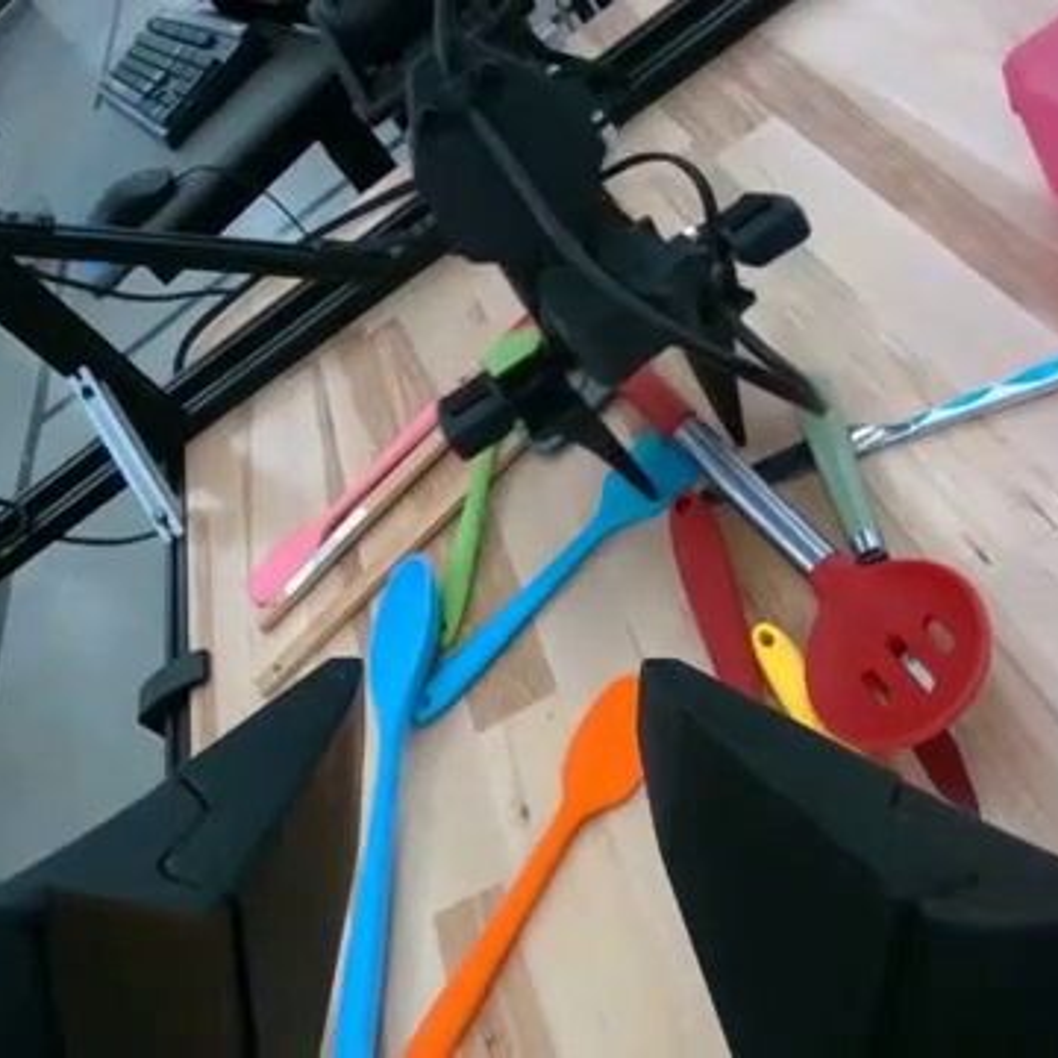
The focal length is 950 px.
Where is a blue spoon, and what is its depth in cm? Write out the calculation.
Location: (671, 471)
Edges: (414, 712), (676, 450)
Size in pixels = sqrt((676 - 414)**2 + (712 - 450)**2) = 371 px
True size ~ 18.7 cm
Distance from the camera = focal length * true size / size in pixels = 950 * 18.7 / 371 = 47.9 cm
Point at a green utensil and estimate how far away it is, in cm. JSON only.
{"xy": [830, 430], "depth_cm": 43.1}
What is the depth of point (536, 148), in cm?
32.6
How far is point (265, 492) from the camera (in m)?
0.69
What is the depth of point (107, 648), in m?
2.35
